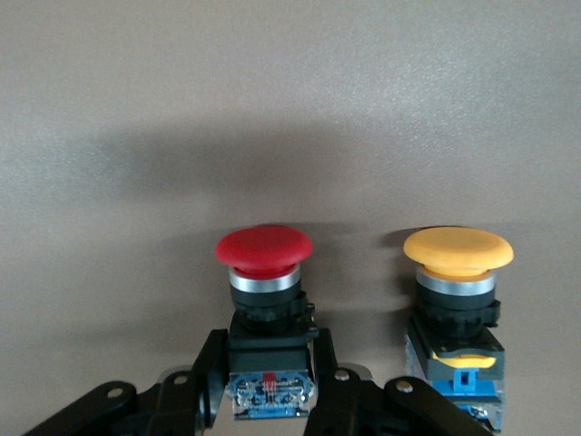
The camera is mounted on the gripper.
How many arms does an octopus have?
An octopus has eight arms.
Which is the closer of the two, the yellow-capped button near column 457, row 250 or the spot at column 510, row 343? Answer in a sentence.
Pretty sure it's the yellow-capped button near column 457, row 250.
Work out how far the spot at column 263, row 361 is from the camera's viewpoint. Answer in a sentence.
I'd say 14.3 centimetres.
What's the camera depth reading for the spot at column 318, row 415? Answer in a sentence.
It's roughly 9.0 centimetres from the lens.
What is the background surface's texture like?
Smooth with a slight sheen
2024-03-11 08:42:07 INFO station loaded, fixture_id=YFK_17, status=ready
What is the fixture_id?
YFK_17
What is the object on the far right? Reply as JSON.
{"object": "yellow mushroom-head push button"}
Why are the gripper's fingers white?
They're black, not white.
